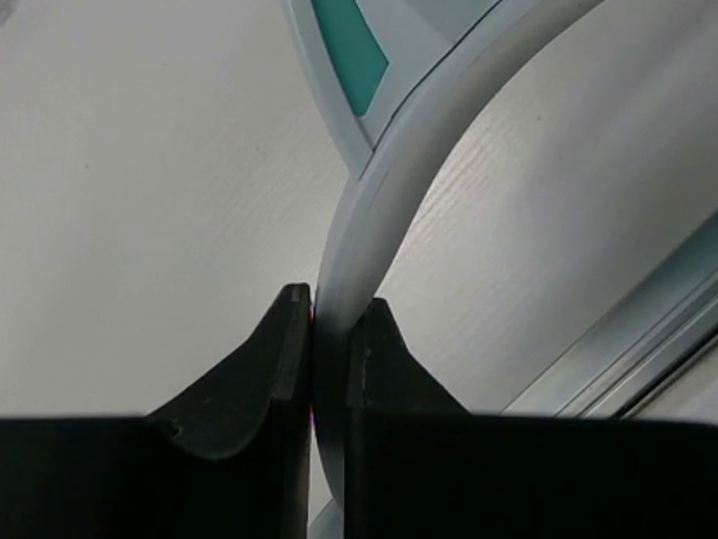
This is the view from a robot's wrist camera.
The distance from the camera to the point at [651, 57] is 11.5 in.
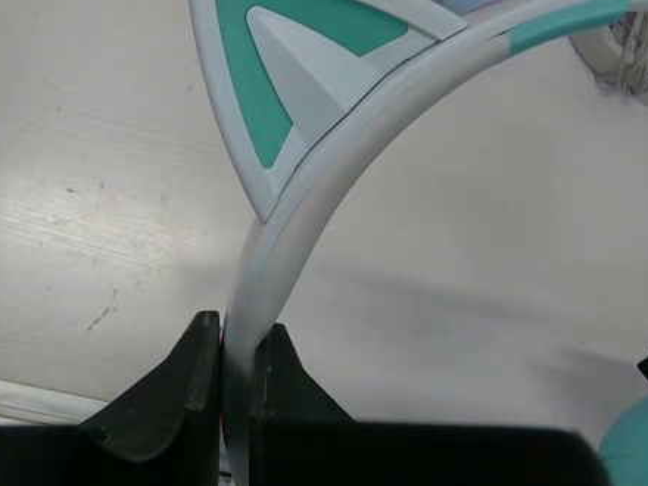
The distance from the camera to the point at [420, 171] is 21.1 in.
